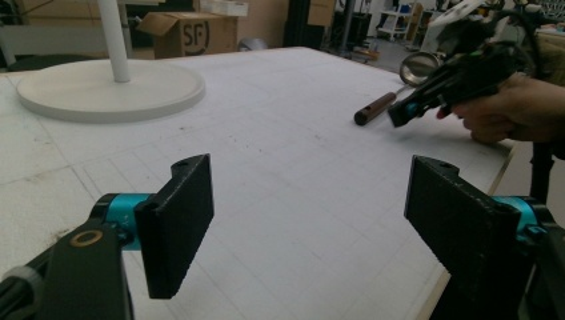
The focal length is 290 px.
The ladle handle located at (375, 108) is at a depth of 39.8cm.
Pixel (420, 198) sits 10.1cm from the camera.
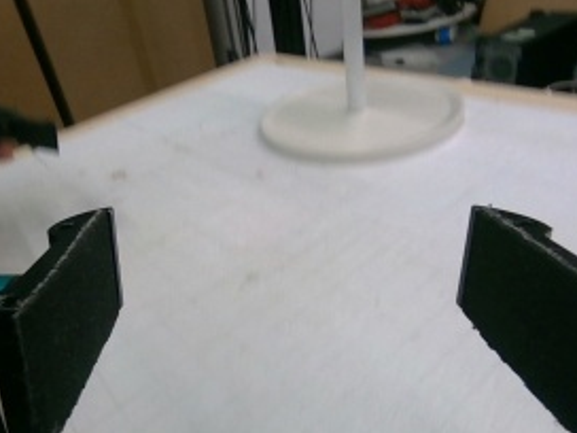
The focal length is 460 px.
Pixel (261, 327) is at a depth of 26.7cm.
Pixel (88, 13) sits 181.0cm from the camera.
